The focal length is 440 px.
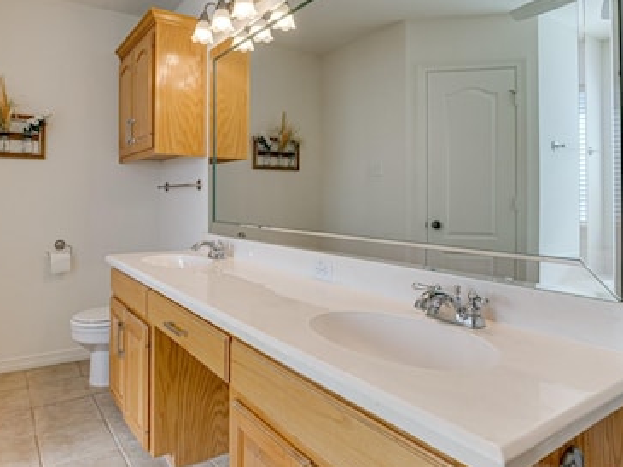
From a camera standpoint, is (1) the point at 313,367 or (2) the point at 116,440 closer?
(1) the point at 313,367

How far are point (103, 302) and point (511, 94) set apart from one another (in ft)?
9.16

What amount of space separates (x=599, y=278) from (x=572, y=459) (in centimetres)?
38

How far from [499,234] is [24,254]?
9.01ft

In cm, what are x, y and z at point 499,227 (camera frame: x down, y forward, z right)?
(-2, 113, 46)

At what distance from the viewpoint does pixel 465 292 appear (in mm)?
1183

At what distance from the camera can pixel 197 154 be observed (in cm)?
238

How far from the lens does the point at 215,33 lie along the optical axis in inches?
86.4

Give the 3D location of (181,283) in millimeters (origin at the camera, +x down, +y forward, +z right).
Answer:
(164, 1472, -448)

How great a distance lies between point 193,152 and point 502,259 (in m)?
1.75

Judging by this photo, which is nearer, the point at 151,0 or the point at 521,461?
the point at 521,461

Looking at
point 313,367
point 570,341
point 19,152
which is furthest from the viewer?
point 19,152

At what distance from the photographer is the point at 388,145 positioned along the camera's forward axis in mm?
1400

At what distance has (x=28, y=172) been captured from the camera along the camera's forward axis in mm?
2597

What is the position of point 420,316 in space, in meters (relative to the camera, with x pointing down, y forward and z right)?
(0.21, 1.18, 0.27)

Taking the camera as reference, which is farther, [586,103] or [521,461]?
[586,103]

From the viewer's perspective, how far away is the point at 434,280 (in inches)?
49.4

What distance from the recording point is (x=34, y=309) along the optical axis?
106 inches

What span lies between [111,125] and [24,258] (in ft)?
3.38

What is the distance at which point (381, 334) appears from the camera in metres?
1.20

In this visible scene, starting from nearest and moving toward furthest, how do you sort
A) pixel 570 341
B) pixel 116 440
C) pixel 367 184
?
pixel 570 341 → pixel 367 184 → pixel 116 440

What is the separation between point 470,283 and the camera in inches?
46.4

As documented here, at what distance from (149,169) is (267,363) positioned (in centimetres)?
244
